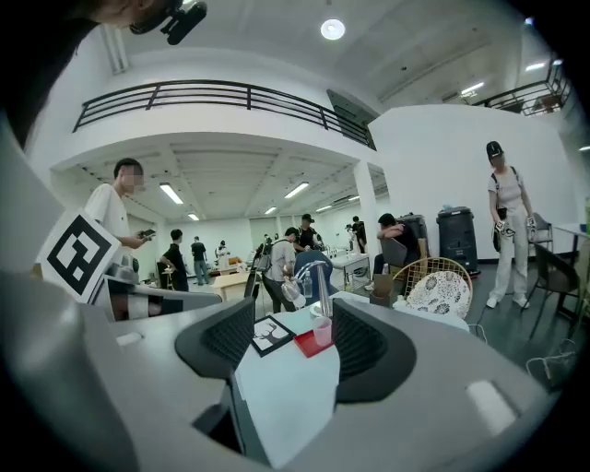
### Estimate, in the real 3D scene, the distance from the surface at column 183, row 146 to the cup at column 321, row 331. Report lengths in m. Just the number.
2.63

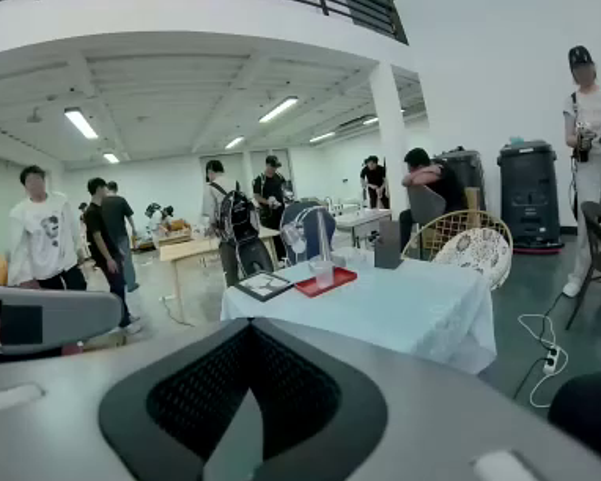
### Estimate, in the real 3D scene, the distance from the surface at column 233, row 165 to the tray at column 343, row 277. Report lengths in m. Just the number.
5.14

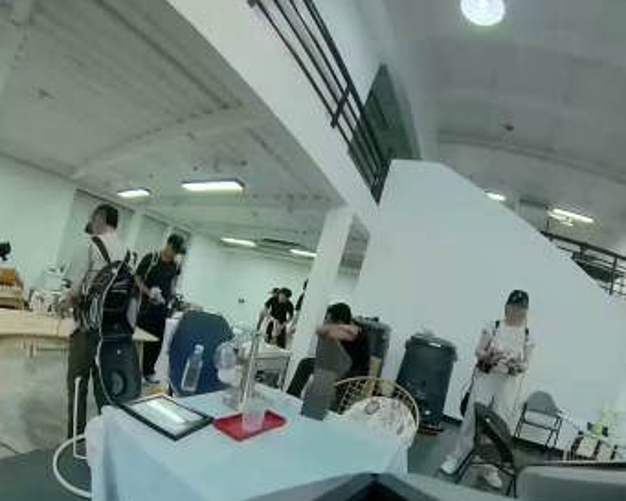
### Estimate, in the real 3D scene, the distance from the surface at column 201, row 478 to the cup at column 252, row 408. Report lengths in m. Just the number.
0.24

